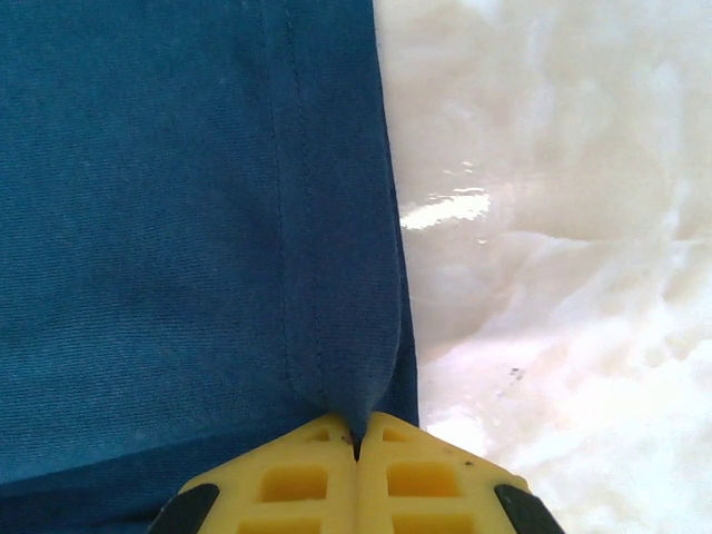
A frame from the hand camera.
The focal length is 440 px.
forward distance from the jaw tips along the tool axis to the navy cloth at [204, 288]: 2.5 cm.
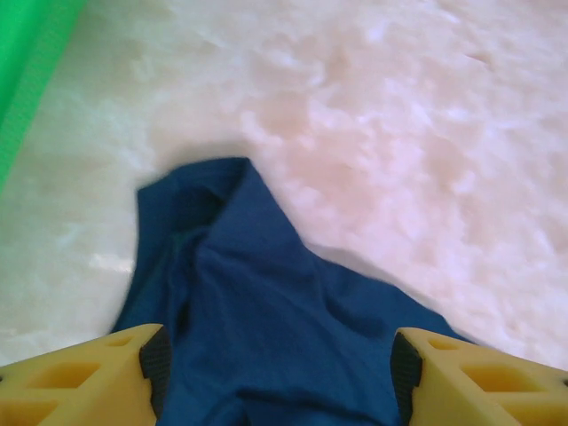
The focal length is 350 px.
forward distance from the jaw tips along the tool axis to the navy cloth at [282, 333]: 10.1 cm.
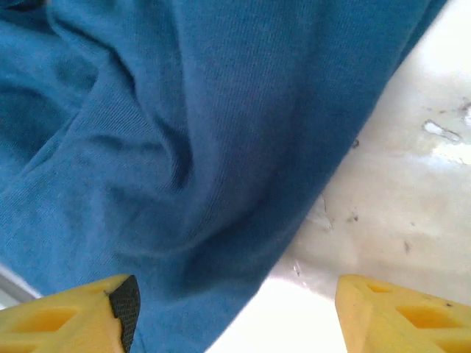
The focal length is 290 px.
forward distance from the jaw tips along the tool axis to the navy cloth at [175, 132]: 3.1 cm.
